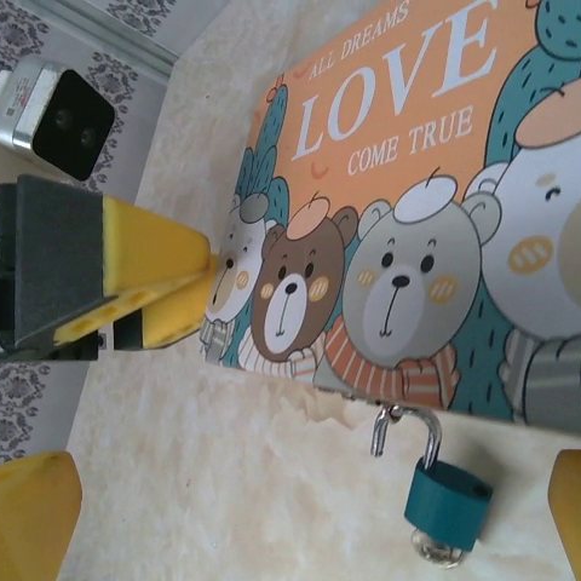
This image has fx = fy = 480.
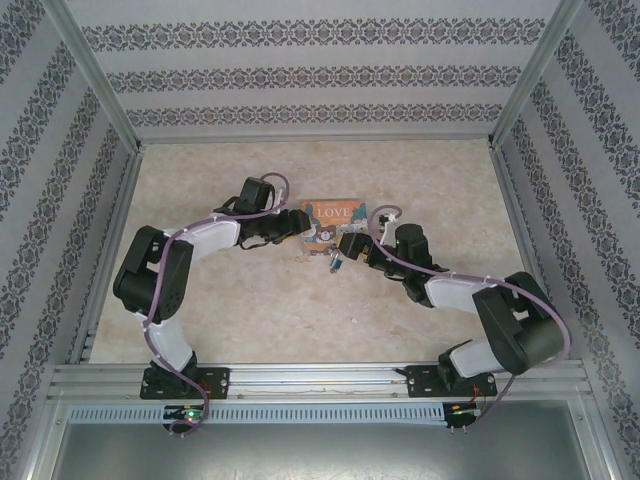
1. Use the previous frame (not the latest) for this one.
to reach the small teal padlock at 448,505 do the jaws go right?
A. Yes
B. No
A
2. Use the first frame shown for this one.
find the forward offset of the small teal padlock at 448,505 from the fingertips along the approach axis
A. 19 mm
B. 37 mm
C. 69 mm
B
